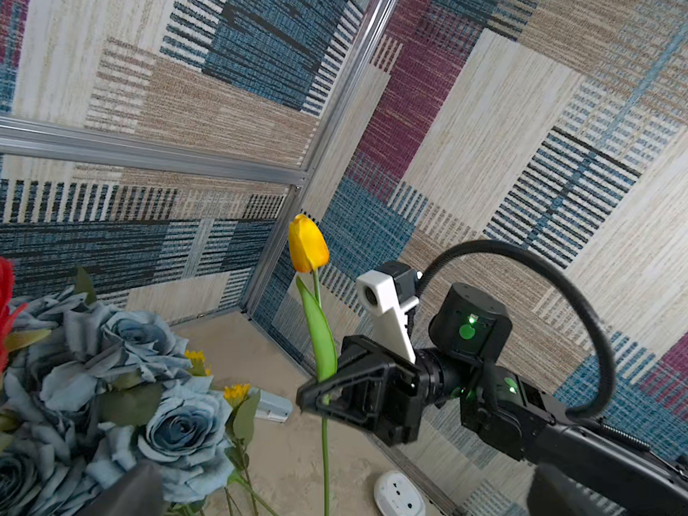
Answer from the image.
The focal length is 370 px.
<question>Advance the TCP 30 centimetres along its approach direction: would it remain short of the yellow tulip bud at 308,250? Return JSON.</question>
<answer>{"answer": false}</answer>
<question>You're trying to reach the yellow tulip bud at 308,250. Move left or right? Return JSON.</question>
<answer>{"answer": "left"}</answer>
